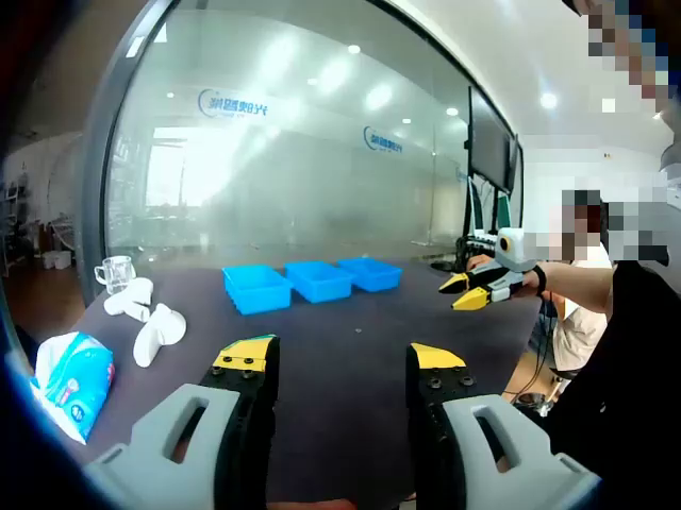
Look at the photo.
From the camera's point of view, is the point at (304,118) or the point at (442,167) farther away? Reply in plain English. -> Of the point at (442,167) and the point at (304,118), the more remote from the camera is the point at (442,167).
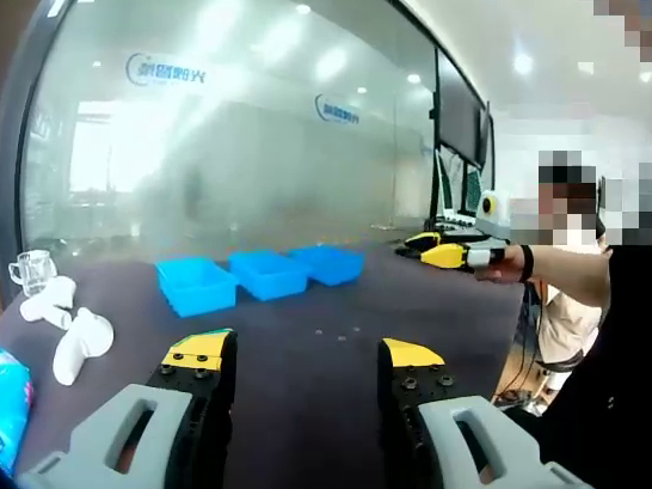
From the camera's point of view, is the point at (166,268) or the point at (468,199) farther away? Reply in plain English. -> Of the point at (468,199) and the point at (166,268), the more remote from the camera is the point at (468,199).
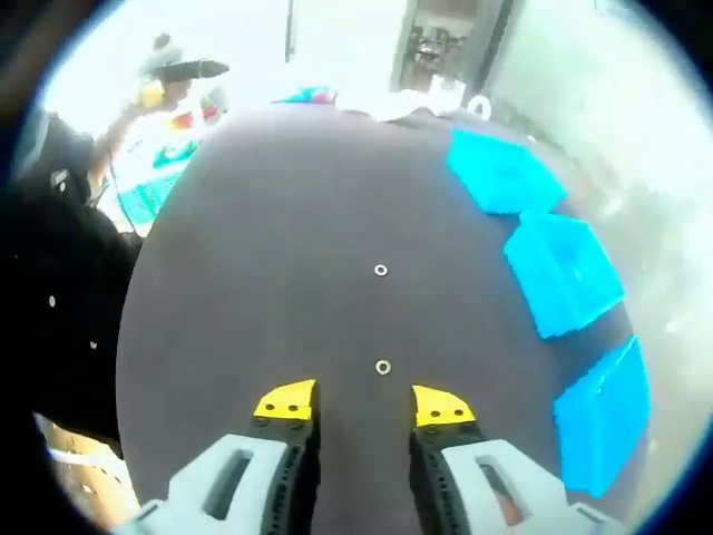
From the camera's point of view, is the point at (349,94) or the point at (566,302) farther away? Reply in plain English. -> Of the point at (566,302) and the point at (349,94), the more remote from the camera is the point at (349,94).
